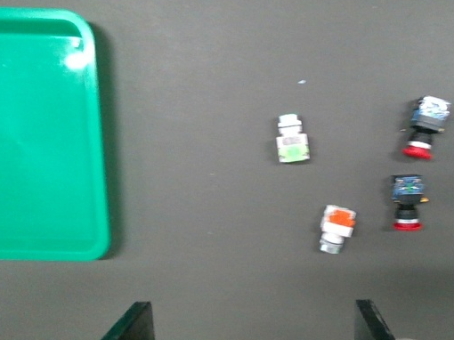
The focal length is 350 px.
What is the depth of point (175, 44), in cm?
45.7
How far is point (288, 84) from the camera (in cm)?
46.5
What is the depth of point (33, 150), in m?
0.49
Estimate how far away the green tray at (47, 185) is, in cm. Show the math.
Real size ≈ 33.2 cm
Opposite edges: (49, 9), (49, 259)
Size in pixels = 259 - 9 = 250 px
Depth = focal length · real size / size in pixels = 350 · 33.2 / 250 = 46.5 cm
